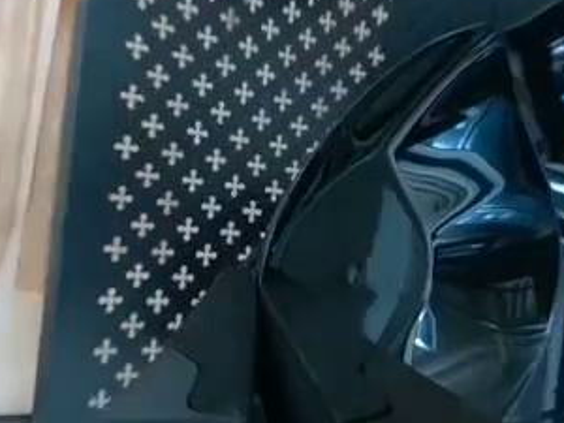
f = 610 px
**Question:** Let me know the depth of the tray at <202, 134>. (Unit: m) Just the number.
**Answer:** 0.203

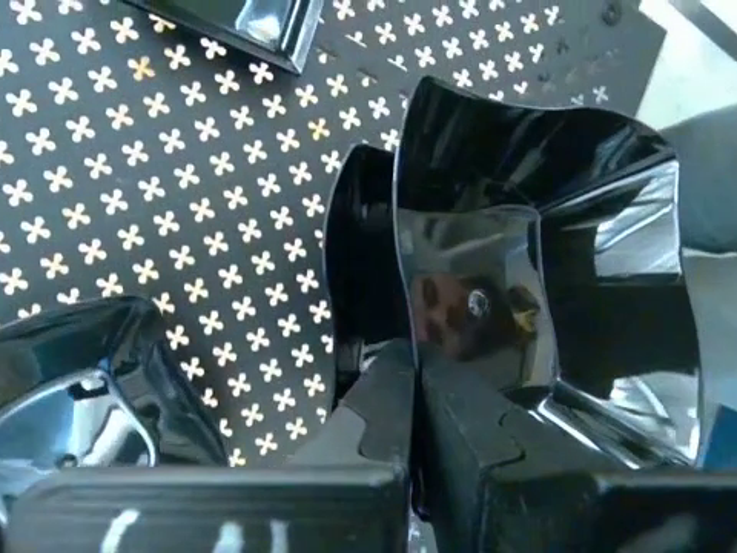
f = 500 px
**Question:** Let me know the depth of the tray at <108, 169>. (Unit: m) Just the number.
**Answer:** 0.149

